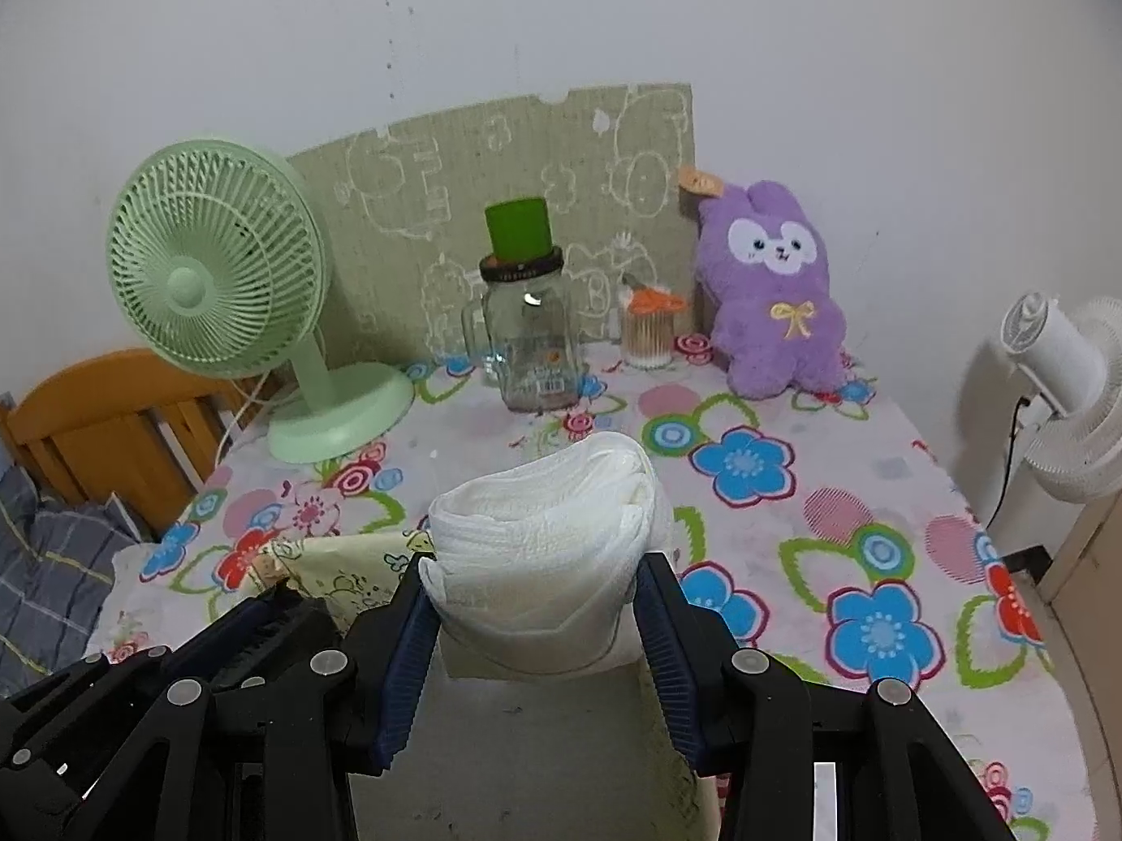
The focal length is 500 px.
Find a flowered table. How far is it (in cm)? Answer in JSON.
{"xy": [825, 532], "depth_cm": 28.8}
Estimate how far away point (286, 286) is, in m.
0.332
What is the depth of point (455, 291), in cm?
54.1
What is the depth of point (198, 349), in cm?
33.9
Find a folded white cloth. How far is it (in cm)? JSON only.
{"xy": [550, 540], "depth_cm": 10.8}
